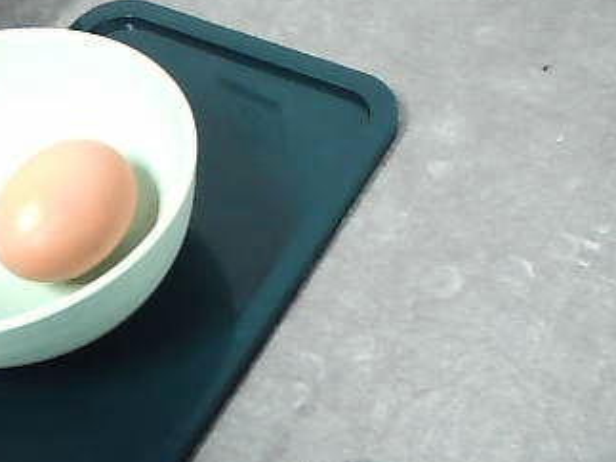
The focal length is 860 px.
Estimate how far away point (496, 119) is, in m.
0.371
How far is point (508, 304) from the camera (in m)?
0.318
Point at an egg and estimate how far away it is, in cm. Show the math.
Position in the image: (65, 207)
Edge pixels: (7, 268), (120, 155)
Apparent size = sqrt((120 - 7)^2 + (268 - 155)^2) = 160 px
Real size: about 5.3 cm
Distance from the camera = focal length * real size / apparent size = 860 * 5.3 / 160 = 28.5 cm
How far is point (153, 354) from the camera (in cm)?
30.7
